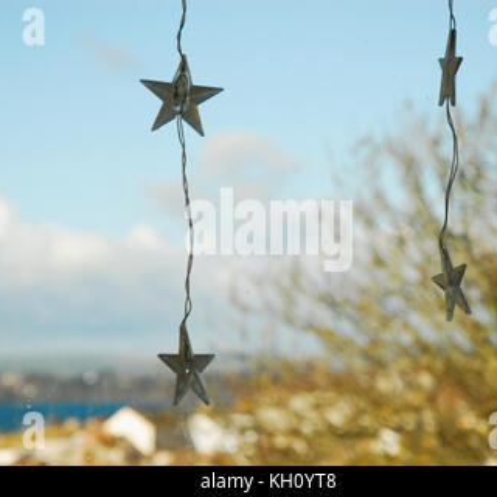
Prompt: Does a 2 centimetres opening suffice to grasp the metal star ornament seen at (180, 98) across its width?
Response: No.

Prompt: Please tell me the depth of the thin wire seen at (188, 218) as seen from the camera.
Response: About 69.6 centimetres.

